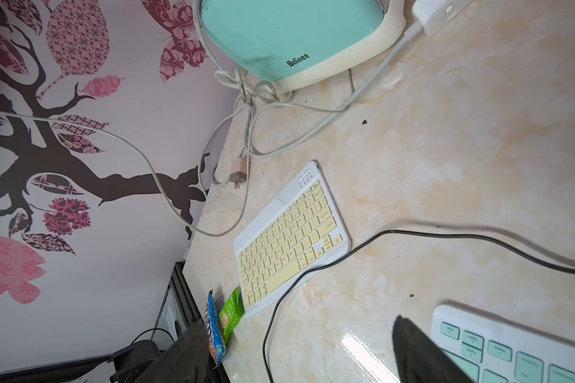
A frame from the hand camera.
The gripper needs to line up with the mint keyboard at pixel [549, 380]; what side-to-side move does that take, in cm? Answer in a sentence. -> Laterally, the mint keyboard at pixel [549, 380] lies away from the gripper tips by 17.5 centimetres to the right.
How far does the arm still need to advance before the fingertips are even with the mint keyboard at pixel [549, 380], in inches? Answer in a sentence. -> In the gripper's forward direction, the gap from the tips to the mint keyboard at pixel [549, 380] measures 1.3 inches.
